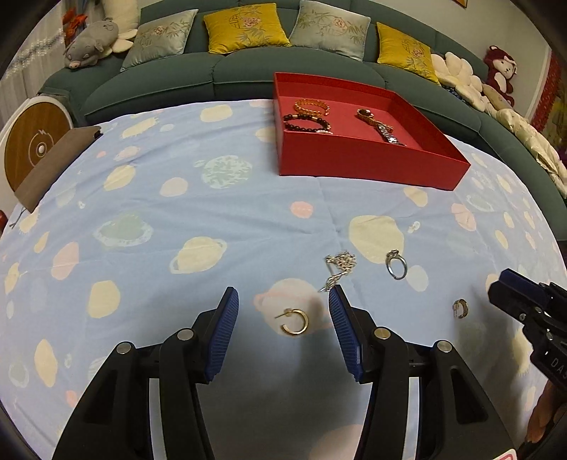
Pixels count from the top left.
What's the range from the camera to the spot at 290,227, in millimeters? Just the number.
174
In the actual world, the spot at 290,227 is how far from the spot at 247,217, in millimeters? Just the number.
36
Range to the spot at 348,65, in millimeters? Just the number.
690
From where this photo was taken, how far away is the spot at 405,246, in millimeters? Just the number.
173
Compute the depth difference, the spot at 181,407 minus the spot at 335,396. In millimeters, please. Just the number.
-62
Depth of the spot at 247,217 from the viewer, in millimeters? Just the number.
177
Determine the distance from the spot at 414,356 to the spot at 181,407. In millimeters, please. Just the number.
83
